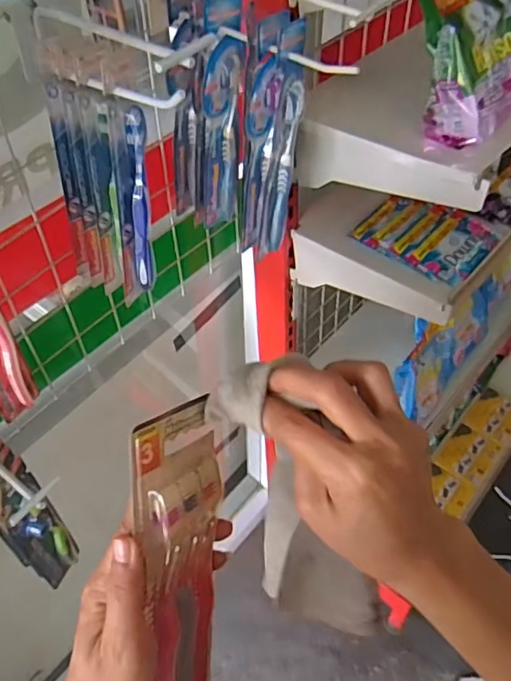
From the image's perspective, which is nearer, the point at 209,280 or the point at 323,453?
the point at 323,453

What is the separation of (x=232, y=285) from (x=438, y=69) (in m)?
0.59

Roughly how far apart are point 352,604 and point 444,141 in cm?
42.8

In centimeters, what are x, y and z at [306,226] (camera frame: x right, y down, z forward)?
(6.7, -15.2, 73.6)

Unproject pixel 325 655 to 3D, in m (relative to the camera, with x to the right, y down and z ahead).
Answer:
(0.166, 0.761, 1.373)

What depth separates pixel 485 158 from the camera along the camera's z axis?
536 mm

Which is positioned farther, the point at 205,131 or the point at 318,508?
the point at 205,131

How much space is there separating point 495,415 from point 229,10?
1319 millimetres

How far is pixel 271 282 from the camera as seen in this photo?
0.81m

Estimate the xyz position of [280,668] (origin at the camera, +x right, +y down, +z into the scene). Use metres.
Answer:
(0.056, 0.766, 1.319)

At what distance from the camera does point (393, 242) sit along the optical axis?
2.250ft

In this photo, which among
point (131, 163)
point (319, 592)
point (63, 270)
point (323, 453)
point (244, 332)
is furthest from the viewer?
point (244, 332)

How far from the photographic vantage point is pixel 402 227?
704 millimetres

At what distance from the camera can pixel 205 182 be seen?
0.60 m

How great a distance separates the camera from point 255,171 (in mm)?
549

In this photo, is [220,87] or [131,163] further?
[220,87]

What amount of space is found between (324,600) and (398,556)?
0.403ft

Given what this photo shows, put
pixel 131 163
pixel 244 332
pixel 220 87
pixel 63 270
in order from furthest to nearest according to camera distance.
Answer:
1. pixel 244 332
2. pixel 63 270
3. pixel 220 87
4. pixel 131 163

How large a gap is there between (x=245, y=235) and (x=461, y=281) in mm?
256

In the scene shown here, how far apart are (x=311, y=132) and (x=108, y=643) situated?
0.52 m

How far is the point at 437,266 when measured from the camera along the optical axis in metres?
0.66

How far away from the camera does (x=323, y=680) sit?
4.324ft

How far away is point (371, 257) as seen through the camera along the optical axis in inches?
27.37
